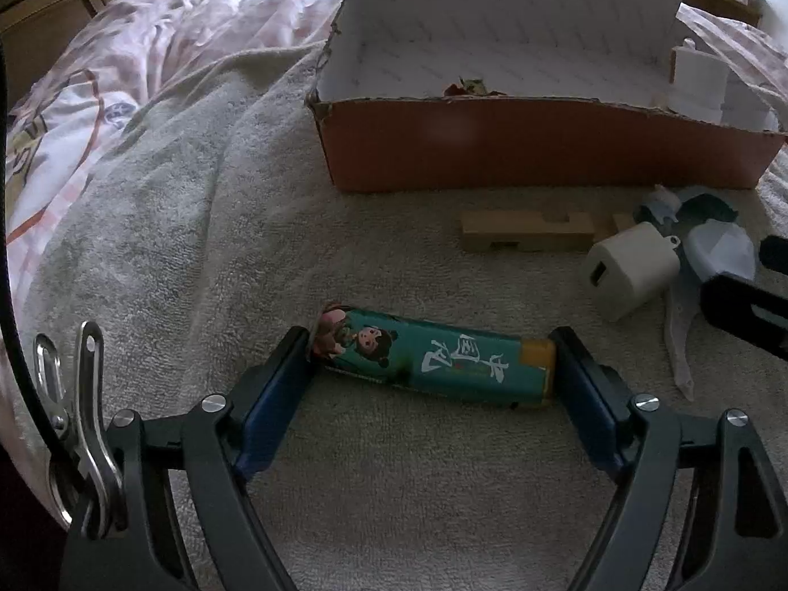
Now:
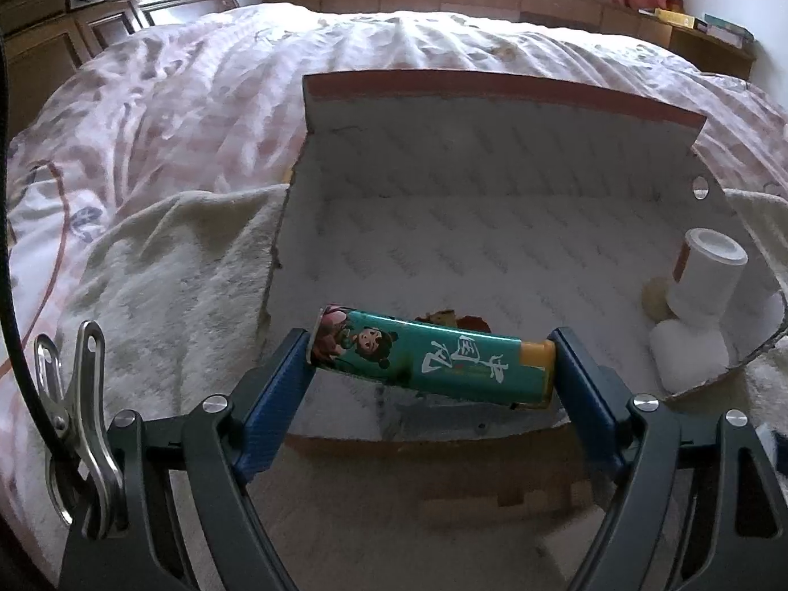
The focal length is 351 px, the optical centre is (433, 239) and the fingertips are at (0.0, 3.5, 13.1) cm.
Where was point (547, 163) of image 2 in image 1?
[552, 16]
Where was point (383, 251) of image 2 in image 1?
[416, 65]
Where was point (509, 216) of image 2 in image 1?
[522, 53]
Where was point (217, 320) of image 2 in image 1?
[263, 119]
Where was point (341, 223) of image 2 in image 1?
[377, 55]
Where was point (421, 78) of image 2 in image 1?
out of view
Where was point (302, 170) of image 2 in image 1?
[345, 15]
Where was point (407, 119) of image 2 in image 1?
out of view
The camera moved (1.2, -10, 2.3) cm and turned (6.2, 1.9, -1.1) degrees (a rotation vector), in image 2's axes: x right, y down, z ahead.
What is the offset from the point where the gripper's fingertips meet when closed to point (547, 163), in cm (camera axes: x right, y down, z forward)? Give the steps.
In image 1: (552, 16)
Lens distortion: too large to triangulate
Depth ~ 22.6 cm
Right of the camera ~ 7.8 cm
Down from the camera ~ -5.1 cm
Offset = (right, down, depth) - fingertips = (7.8, -5.1, 22.6) - (0.0, 3.5, 13.1) = (7.8, -8.6, 9.5) cm
Would closing now pinch that exact spot? no
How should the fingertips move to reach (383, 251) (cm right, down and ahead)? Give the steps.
In image 1: (416, 65)
Lens distortion: too large to triangulate
Depth ~ 20.5 cm
Right of the camera = (x - centre x) * depth / focal length = (383 - 433) * 20.5 / 351 = -2.9 cm
Down from the camera = (y - centre y) * depth / focal length = (251 - 239) * 20.5 / 351 = 0.7 cm
Offset = (right, down, depth) - fingertips = (-2.9, 0.7, 20.5) - (0.0, 3.5, 13.1) = (-2.9, -2.8, 7.4) cm
Would closing now pinch that exact spot? no
